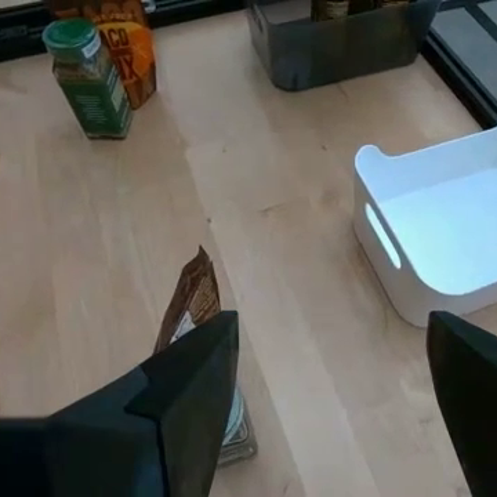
<question>Is the gripper going to be short of the brown-orange packet at <193, 304> even after moving 2 inches in the direction it points? Reply YES or NO.</question>
<answer>YES</answer>
<question>Identify whether the brown-orange packet at <193, 304> is left or right of the gripper in the image. Reply in plain English.</question>
<answer>Left for the brown-orange packet at <193, 304>.</answer>
